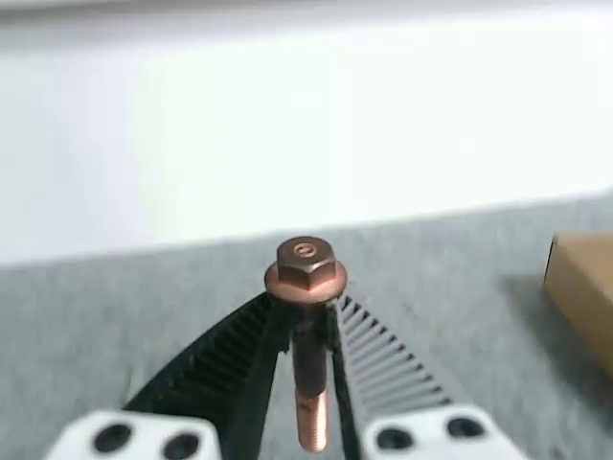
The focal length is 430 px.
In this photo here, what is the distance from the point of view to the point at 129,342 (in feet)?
1.111

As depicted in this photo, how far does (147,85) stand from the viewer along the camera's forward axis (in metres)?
0.413

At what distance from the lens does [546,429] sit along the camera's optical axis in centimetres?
25.2

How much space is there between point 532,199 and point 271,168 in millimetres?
326

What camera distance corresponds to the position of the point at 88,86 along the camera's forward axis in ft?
1.329

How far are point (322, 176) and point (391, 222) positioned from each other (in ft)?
0.339

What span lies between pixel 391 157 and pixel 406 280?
15.2 centimetres

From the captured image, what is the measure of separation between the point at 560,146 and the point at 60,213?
1.859 feet

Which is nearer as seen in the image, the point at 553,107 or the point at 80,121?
the point at 80,121

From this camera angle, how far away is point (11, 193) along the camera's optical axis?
43.4 centimetres

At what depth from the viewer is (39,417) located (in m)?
0.275

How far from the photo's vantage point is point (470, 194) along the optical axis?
0.517m

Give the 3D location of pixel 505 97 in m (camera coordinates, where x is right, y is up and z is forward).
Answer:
(0.219, 0.147, 0.478)

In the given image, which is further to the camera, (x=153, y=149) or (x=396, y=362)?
(x=153, y=149)

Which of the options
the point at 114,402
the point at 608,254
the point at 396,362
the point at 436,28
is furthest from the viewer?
the point at 436,28

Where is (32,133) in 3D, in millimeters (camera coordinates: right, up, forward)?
(-263, 92, 414)

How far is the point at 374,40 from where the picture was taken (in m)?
0.431

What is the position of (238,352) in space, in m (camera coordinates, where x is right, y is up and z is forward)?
(-0.016, -0.028, 0.100)

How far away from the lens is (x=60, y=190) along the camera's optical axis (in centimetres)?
44.0

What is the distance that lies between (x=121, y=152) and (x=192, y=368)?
391 millimetres

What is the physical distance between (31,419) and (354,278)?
26.9 centimetres

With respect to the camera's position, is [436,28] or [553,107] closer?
[436,28]

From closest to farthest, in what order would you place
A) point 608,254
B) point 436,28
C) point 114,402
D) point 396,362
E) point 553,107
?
1. point 396,362
2. point 114,402
3. point 608,254
4. point 436,28
5. point 553,107
